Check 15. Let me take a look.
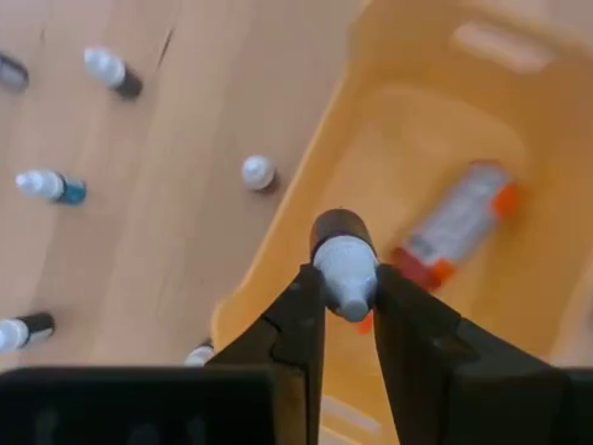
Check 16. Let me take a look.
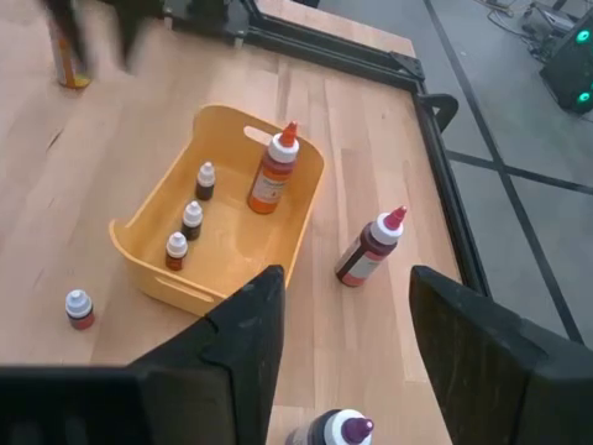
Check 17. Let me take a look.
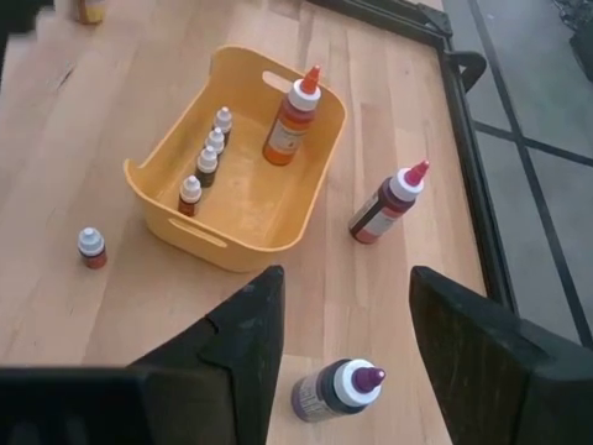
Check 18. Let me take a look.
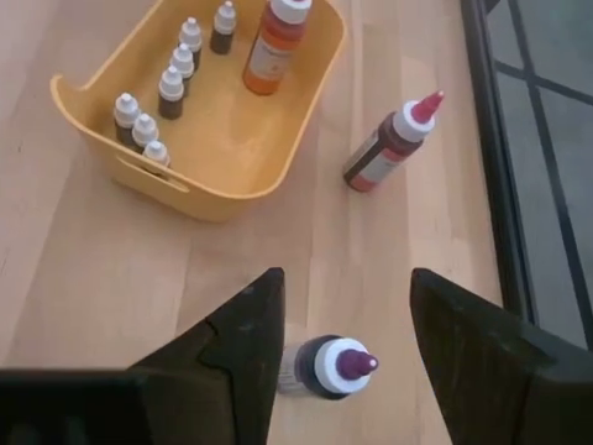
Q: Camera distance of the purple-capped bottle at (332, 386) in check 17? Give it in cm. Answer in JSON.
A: {"estimate_cm": 26.1}
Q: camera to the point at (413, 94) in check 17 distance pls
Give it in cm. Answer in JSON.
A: {"estimate_cm": 59.2}
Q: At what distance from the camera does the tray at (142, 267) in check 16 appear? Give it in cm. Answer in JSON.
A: {"estimate_cm": 30.3}
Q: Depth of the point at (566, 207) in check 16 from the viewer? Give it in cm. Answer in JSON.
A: {"estimate_cm": 219.2}
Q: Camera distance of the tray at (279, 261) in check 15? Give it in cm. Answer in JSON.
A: {"estimate_cm": 22.2}
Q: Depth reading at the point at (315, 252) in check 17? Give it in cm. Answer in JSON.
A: {"estimate_cm": 40.3}
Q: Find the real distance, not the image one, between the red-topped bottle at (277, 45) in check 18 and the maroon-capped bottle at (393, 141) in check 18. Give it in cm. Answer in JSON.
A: {"estimate_cm": 11.7}
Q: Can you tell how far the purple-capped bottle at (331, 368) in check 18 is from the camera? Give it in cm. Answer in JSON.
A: {"estimate_cm": 20.6}
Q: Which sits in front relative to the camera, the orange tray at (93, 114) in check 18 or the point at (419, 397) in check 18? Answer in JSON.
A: {"estimate": "orange tray at (93, 114) in check 18"}
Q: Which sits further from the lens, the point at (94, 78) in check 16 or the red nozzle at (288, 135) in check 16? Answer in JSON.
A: {"estimate": "point at (94, 78) in check 16"}
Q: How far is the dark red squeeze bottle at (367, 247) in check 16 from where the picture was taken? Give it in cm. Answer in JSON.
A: {"estimate_cm": 38.3}
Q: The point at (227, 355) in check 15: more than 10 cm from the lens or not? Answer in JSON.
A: {"estimate": false}
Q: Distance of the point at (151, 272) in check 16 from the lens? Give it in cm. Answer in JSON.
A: {"estimate_cm": 30.7}
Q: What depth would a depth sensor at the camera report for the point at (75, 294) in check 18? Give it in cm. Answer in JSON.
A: {"estimate_cm": 26.1}
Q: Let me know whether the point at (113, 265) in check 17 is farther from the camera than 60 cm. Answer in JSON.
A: {"estimate": false}
